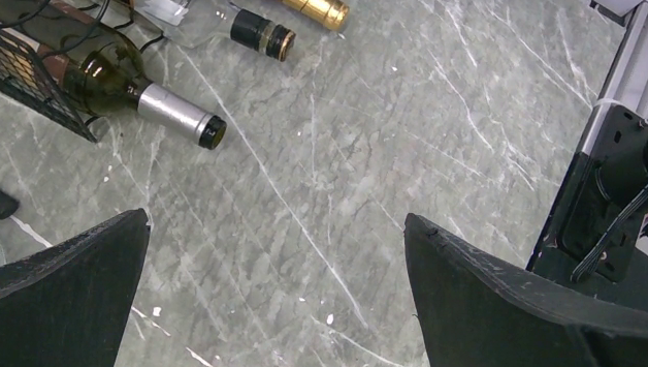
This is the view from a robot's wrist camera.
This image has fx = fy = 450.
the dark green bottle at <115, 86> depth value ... 34.0 centimetres
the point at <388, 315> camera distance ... 39.4 centimetres
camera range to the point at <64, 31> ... 32.9 centimetres
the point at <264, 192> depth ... 40.4 centimetres
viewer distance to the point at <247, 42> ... 38.2 centimetres
